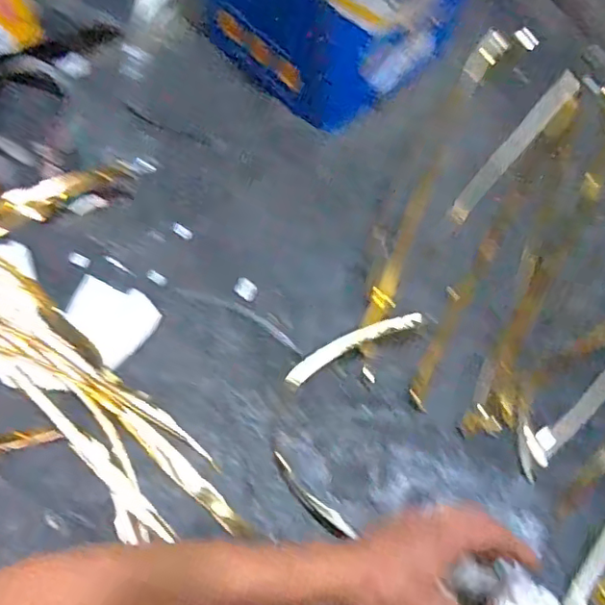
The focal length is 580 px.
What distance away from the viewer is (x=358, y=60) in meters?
0.645

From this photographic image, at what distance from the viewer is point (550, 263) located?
643 mm

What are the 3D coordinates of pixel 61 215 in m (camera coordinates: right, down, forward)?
(-0.260, -0.093, 0.625)

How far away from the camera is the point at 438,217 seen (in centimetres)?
66.0

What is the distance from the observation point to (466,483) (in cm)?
56.0

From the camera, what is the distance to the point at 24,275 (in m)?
0.597

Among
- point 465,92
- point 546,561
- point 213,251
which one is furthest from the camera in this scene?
point 465,92

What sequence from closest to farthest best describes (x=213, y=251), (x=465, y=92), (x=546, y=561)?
(x=546, y=561)
(x=213, y=251)
(x=465, y=92)

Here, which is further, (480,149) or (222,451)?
(480,149)

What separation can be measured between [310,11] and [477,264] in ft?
1.106

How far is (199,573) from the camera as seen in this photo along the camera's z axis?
1.149 feet

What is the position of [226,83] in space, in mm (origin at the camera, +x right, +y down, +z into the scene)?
(-90, -261, 693)

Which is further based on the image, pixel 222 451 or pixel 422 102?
pixel 422 102

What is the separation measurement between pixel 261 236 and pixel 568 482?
40.6cm

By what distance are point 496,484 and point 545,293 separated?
21.4 centimetres

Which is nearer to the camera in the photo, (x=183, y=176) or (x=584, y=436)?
(x=584, y=436)

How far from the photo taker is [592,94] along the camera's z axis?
696mm

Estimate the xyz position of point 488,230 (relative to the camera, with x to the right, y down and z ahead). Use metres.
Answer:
(0.208, -0.081, 0.652)

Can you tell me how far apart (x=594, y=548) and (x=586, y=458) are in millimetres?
83

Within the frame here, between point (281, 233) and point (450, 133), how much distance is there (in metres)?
0.239

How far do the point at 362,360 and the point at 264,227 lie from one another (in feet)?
0.629

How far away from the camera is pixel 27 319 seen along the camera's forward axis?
1.911 feet

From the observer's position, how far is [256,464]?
0.555 metres
